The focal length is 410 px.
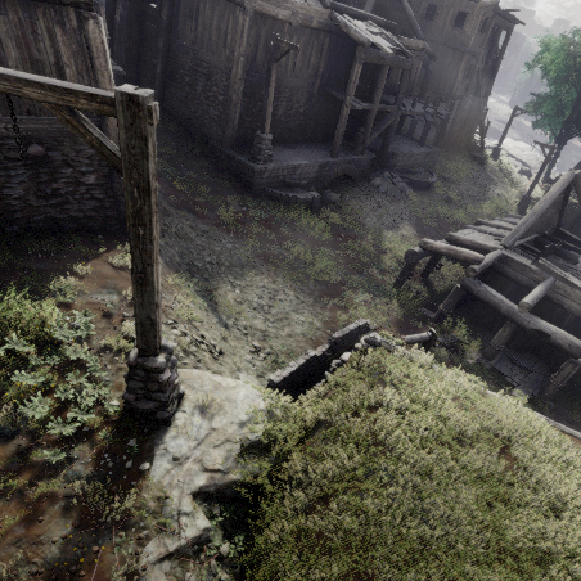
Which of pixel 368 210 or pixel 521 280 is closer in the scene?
pixel 521 280

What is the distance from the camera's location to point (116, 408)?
6.90m

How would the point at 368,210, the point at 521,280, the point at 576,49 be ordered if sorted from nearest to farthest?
the point at 521,280 < the point at 368,210 < the point at 576,49

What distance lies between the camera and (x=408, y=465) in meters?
6.06

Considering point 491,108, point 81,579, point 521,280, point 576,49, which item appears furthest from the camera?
point 491,108

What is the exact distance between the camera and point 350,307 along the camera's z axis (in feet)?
49.1

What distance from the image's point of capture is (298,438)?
7.42m

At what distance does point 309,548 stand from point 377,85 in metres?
21.7

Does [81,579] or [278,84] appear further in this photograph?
[278,84]

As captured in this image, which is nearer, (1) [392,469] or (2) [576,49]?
(1) [392,469]

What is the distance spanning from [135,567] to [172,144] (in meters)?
17.8

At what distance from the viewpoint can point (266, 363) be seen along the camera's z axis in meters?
11.6

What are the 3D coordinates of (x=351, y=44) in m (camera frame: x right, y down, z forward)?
(3.25, -12.46, 21.74)

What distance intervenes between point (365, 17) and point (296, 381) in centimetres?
2065

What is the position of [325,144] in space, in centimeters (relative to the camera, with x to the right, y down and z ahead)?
(211, -807, 2358)

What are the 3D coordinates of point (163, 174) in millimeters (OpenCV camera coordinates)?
(-4707, -4358, 16753)

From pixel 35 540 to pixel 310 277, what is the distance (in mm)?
11782

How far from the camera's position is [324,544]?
5.45 m

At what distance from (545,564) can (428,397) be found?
3.04 m

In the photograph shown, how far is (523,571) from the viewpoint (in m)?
5.11

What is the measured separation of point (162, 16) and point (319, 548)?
2198 cm

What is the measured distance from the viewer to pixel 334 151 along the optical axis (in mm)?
21645

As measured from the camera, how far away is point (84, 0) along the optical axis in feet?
29.7
